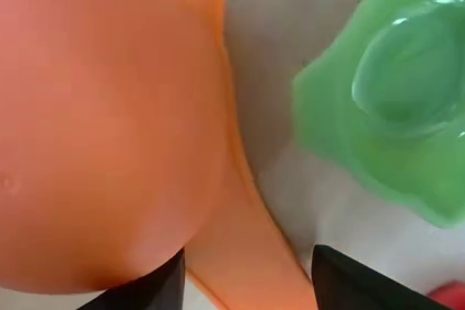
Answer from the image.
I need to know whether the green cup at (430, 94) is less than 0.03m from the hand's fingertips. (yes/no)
no
